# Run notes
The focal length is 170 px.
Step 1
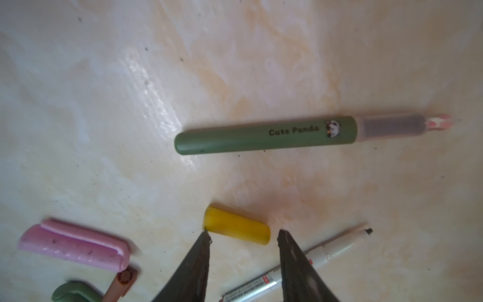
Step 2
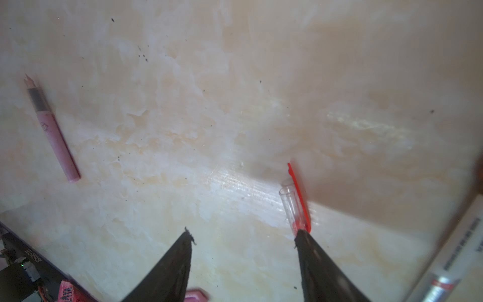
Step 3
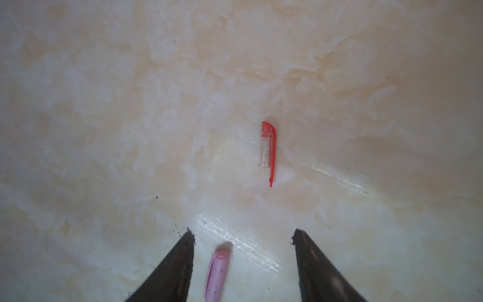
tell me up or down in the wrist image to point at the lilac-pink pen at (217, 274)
Down
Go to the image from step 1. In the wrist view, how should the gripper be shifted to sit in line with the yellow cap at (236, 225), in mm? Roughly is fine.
Left by 3 millimeters; up by 2 millimeters
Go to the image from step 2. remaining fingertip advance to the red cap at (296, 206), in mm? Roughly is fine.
26 millimeters
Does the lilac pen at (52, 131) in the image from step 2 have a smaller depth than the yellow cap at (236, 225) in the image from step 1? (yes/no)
No
